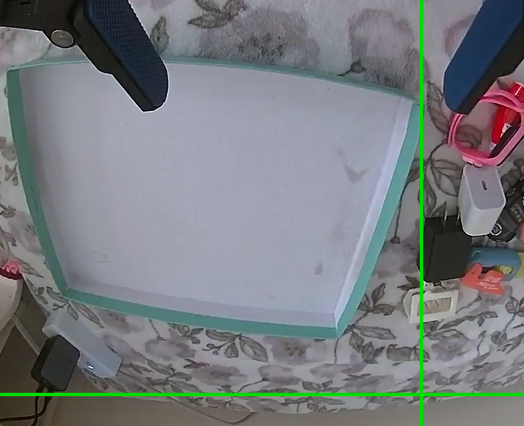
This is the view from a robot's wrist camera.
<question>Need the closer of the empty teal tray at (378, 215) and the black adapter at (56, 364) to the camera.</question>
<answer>empty teal tray</answer>
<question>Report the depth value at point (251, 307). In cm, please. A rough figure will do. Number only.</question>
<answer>32</answer>
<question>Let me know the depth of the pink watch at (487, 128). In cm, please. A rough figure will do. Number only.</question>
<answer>21</answer>
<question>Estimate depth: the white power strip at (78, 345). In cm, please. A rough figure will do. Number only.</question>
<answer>36</answer>
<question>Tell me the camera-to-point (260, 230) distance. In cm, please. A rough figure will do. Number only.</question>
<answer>27</answer>
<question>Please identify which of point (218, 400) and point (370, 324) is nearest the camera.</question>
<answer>point (370, 324)</answer>
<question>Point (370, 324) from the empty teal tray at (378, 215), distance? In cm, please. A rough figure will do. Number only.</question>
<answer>16</answer>
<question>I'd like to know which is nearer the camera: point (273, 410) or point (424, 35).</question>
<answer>point (424, 35)</answer>
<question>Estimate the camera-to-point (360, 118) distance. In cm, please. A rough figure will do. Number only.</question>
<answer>21</answer>
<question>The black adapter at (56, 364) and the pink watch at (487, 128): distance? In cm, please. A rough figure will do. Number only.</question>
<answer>51</answer>
